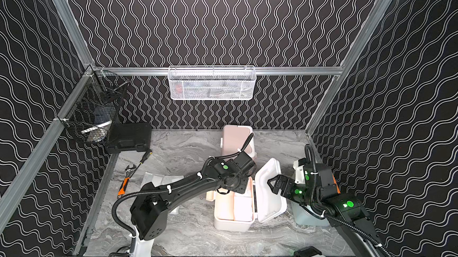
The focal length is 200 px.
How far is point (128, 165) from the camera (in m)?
1.064
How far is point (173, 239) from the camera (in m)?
0.834
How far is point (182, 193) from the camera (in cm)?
50.2
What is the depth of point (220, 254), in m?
0.798
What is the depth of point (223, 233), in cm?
84.1
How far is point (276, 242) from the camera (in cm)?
82.6
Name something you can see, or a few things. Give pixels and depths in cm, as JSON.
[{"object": "black plastic tool case", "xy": [126, 138], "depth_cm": 112.5}]
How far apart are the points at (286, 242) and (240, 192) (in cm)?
31.6
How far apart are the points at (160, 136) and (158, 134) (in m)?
0.031
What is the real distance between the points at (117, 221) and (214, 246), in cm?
47.3
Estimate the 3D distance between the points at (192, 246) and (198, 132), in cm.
65.0
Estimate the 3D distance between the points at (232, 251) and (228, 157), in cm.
41.6
